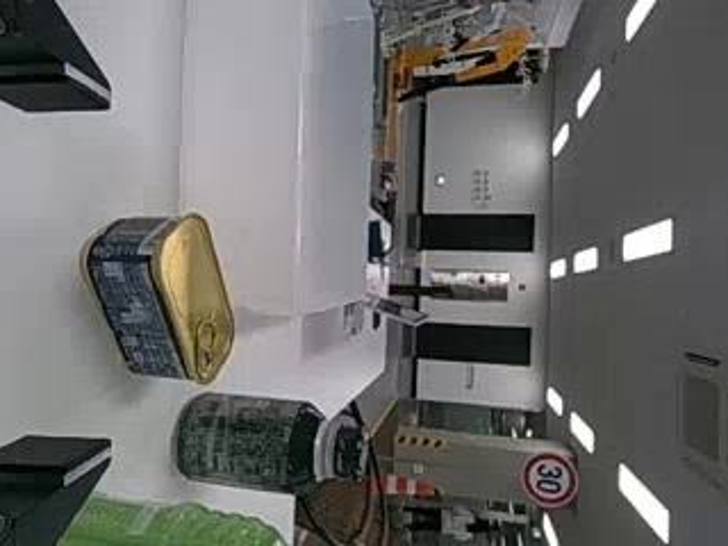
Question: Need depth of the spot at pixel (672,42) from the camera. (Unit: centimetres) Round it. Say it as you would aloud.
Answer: four hundred forty-nine centimetres

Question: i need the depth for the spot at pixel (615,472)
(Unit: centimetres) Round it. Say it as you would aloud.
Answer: five hundred fifty centimetres

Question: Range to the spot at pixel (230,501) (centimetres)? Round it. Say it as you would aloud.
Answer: forty-seven centimetres

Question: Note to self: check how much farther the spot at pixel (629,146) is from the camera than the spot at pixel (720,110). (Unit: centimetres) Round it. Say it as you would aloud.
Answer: two hundred centimetres

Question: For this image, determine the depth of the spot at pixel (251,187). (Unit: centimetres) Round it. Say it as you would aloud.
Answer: thirty-seven centimetres

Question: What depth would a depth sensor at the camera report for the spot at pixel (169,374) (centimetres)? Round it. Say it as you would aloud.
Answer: twenty-nine centimetres

